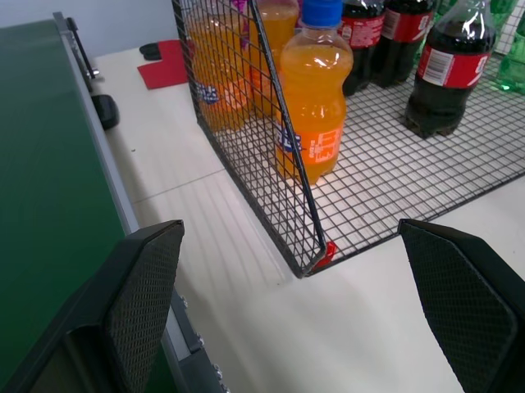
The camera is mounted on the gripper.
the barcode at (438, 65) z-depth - 0.308 m
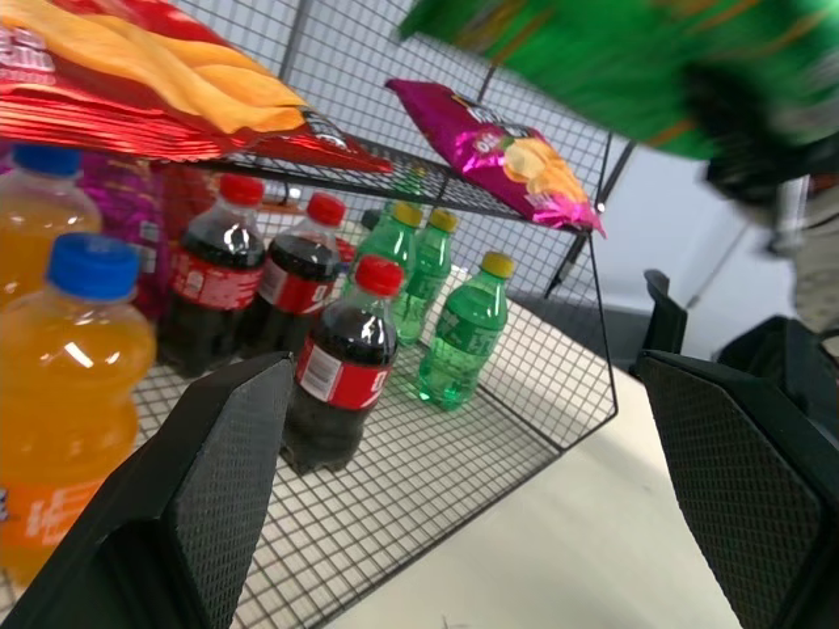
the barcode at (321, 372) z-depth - 0.321 m
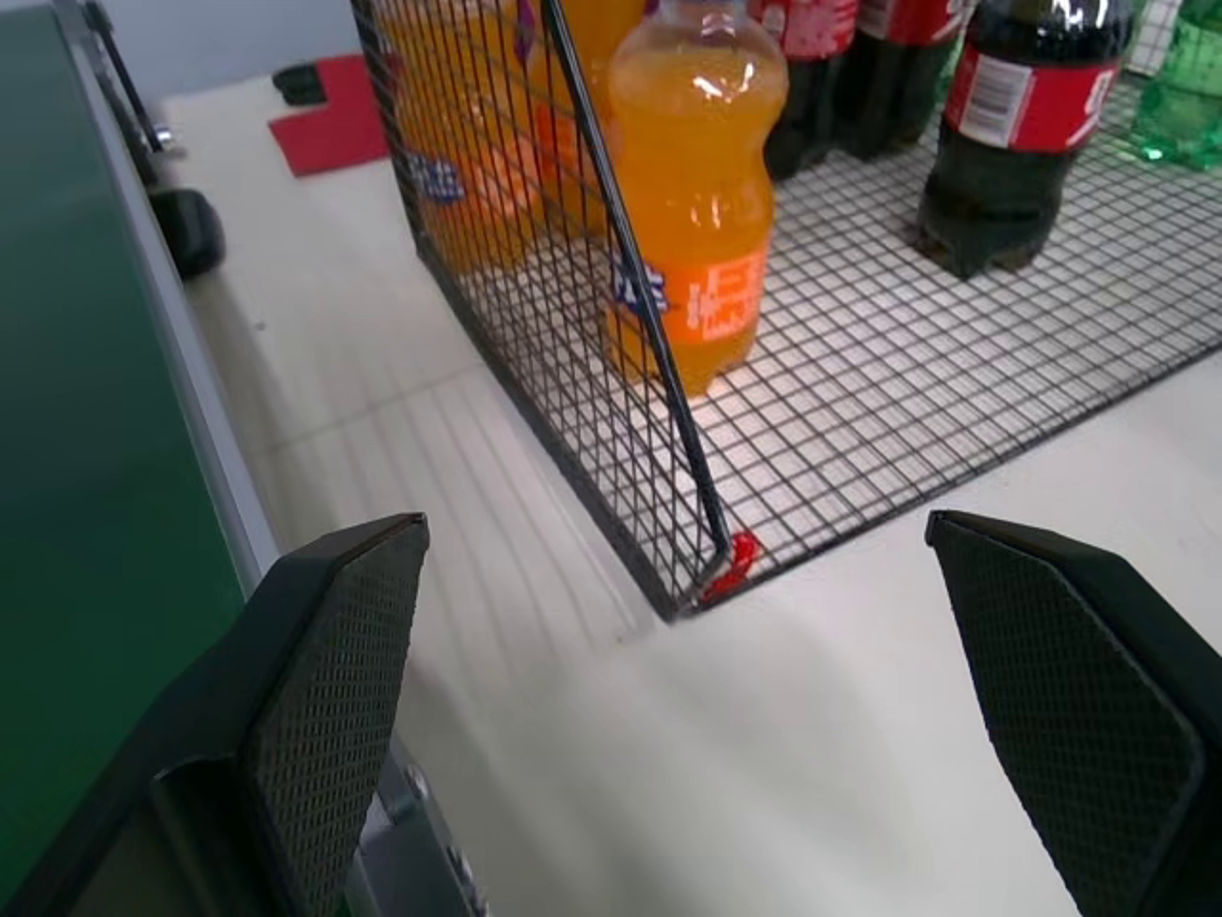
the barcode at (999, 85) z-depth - 0.290 m
